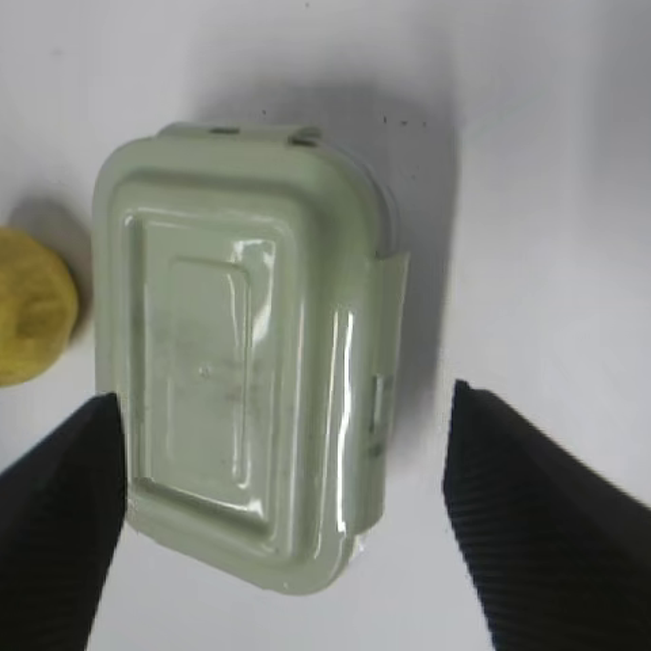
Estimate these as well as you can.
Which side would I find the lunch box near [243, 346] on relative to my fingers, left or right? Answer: The answer is left.
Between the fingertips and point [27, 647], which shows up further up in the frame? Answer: The fingertips are further up in the frame.
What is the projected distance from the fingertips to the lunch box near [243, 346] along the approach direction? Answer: Approximately 7.3cm.
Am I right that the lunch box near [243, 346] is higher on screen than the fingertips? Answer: Yes.
